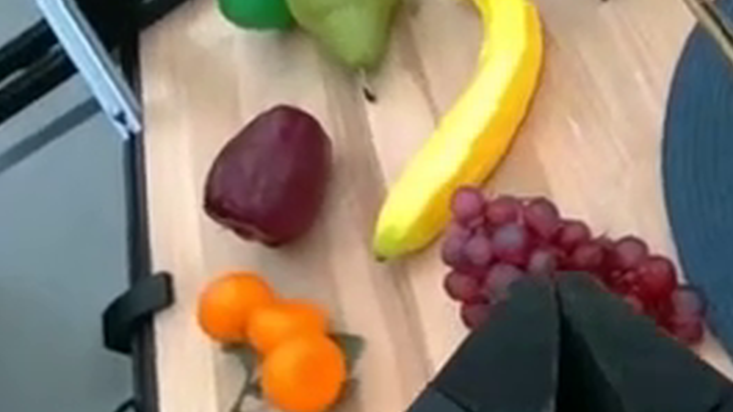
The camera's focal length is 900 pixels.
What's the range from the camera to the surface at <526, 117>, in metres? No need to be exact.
~0.51 metres
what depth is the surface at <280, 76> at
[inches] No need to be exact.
~25 inches
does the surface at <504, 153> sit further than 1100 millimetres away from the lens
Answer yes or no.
No
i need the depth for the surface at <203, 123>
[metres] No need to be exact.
~0.67 metres
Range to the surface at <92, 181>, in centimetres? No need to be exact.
~217 centimetres
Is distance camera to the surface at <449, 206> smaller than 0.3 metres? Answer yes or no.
No
